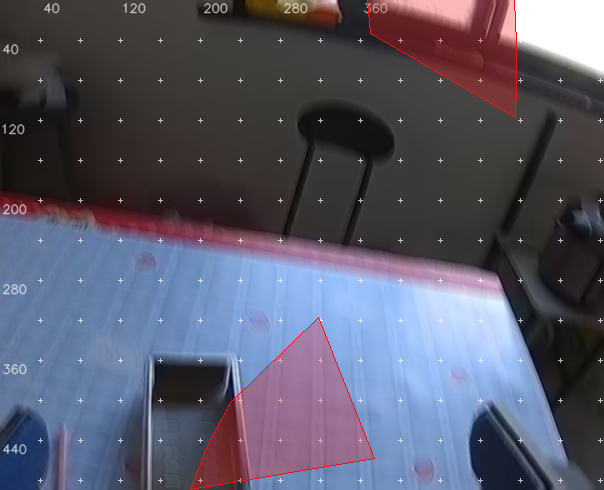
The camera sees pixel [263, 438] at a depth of 51.1 cm.
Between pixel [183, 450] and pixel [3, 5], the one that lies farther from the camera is pixel [3, 5].
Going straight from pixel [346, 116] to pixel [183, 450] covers 95.8 cm.
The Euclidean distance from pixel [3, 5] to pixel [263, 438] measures 136.3 cm.
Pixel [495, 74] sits 134.1 cm from the camera.
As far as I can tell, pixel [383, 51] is 131.8 cm from the camera.
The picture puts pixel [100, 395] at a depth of 50.5 cm.
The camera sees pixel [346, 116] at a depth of 124.8 cm.
